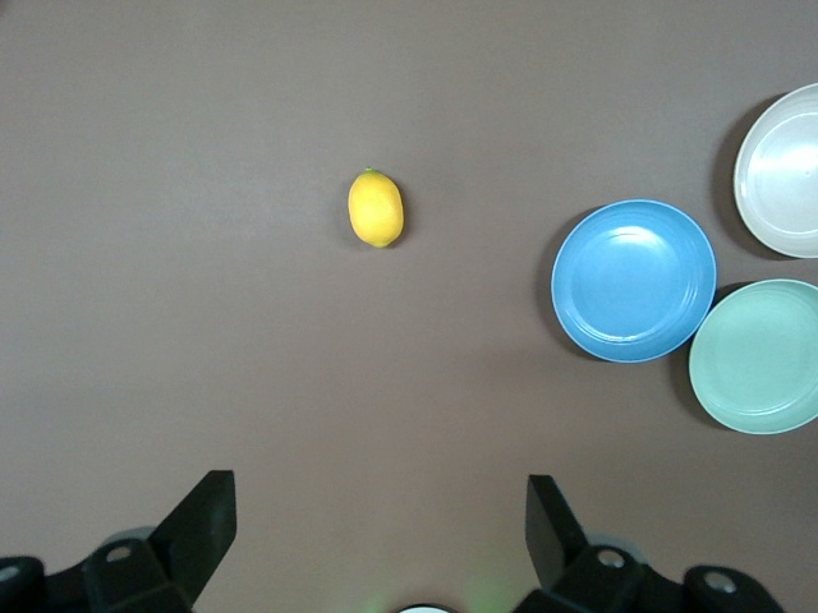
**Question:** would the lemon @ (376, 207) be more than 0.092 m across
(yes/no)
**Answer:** No.

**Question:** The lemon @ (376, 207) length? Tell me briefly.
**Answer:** 0.085 m or so.

